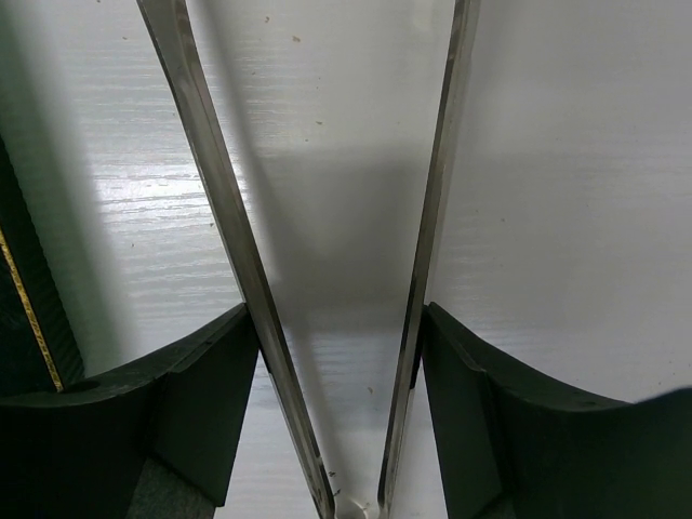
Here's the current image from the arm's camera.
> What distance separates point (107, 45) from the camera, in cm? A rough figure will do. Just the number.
13
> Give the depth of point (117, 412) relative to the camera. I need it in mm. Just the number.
62
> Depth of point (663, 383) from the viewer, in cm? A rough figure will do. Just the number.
16
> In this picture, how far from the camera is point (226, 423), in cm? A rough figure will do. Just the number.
11
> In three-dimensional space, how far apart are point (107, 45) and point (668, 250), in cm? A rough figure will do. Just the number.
19
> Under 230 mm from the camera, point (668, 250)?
yes
